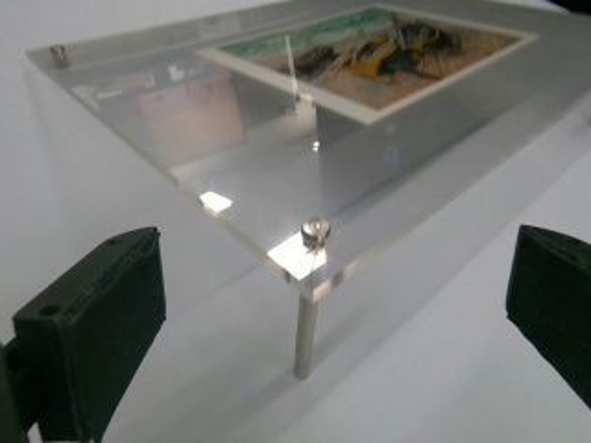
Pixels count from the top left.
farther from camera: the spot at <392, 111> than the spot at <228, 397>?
yes

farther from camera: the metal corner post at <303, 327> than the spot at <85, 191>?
no

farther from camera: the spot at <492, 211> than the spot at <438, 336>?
yes

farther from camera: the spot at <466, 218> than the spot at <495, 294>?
yes

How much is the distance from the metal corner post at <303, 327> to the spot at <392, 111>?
It comes to 104 millimeters.

